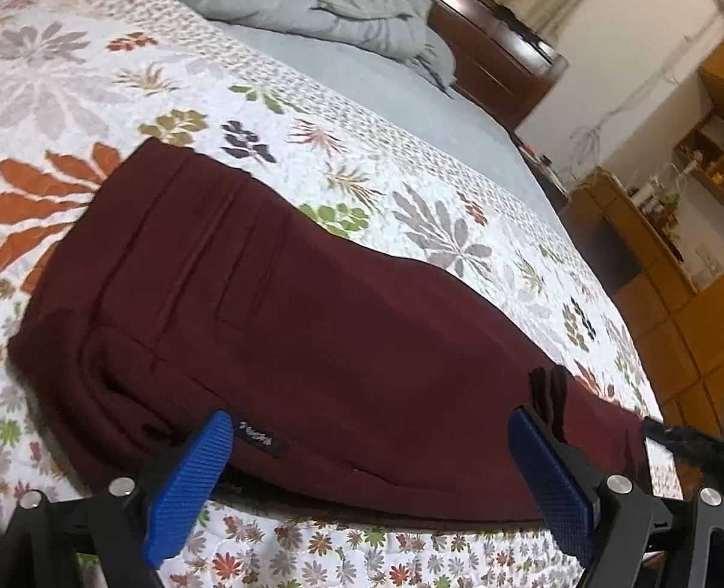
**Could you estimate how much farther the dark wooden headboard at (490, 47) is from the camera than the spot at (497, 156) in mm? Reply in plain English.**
Relative to the camera, the dark wooden headboard at (490, 47) is deeper than the spot at (497, 156) by 440 millimetres.

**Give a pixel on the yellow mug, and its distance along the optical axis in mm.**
I'd need a view that shows the yellow mug, and this one doesn't.

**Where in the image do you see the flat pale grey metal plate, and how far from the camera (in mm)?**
I can't find the flat pale grey metal plate in this picture.

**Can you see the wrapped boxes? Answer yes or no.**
no

